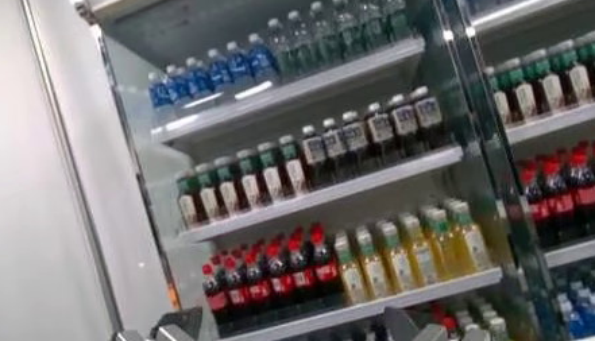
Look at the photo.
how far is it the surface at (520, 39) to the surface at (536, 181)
About 1.7 ft, straight-line.

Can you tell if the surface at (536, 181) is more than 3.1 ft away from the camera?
Yes

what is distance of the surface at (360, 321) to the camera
The surface at (360, 321) sits about 5.0 ft away.

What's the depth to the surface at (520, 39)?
Its depth is about 5.1 ft.

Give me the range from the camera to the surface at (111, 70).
The depth is 4.2 ft.

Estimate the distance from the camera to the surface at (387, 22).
4.6 ft or so.

